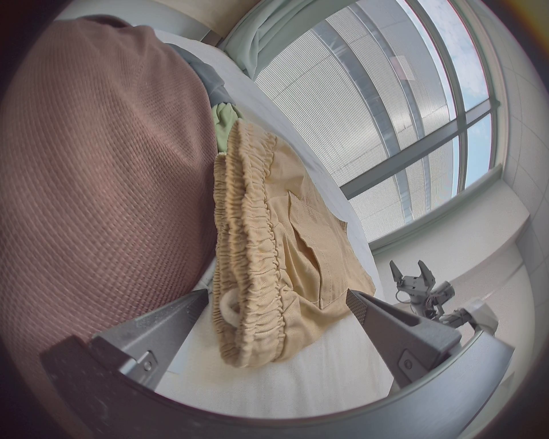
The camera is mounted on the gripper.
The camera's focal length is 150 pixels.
Q: how far away is the surface at x=155, y=167 from the camera in this shot
Report lengths in feet. Tell me briefly.
A: Around 0.2ft.
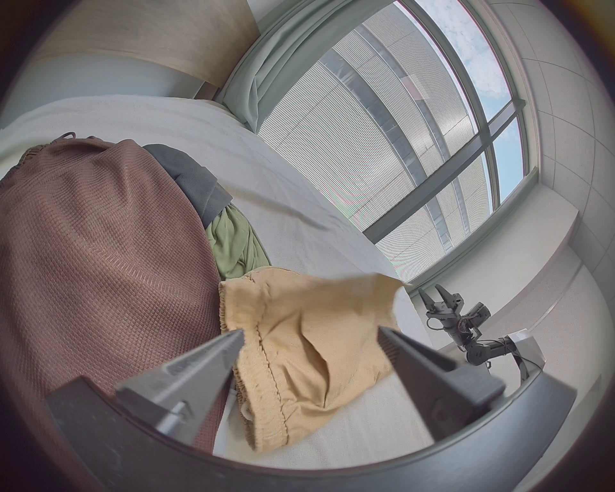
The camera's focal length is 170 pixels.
Q: how far away is the surface at x=161, y=267 from the camera in this shot
Report lengths in feet. Tell me briefly.
A: Around 0.3ft.
